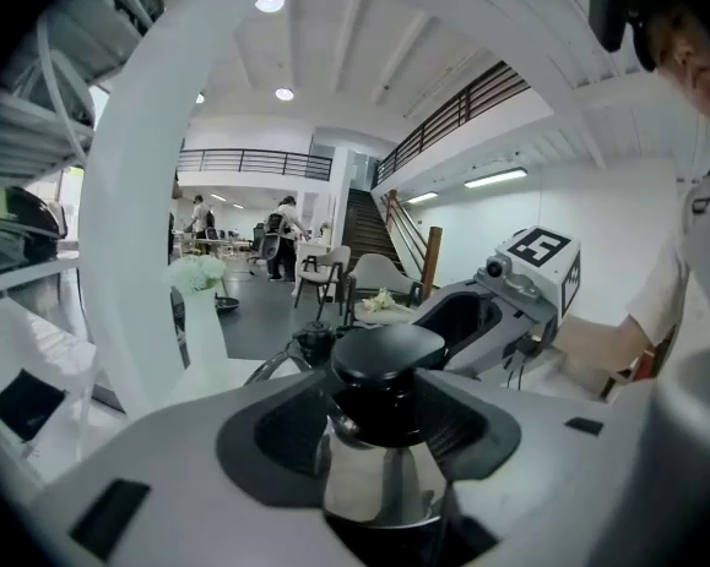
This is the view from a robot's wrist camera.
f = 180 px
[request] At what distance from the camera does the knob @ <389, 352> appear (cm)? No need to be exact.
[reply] That's 12 centimetres.
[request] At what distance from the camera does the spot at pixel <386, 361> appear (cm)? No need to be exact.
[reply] That's 11 centimetres.
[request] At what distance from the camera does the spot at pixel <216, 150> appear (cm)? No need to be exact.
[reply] That's 432 centimetres.
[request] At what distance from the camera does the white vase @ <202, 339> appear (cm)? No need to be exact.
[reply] That's 35 centimetres.
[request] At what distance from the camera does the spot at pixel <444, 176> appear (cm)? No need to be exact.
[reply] That's 330 centimetres.
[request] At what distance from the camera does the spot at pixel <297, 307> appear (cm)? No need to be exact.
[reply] That's 219 centimetres.
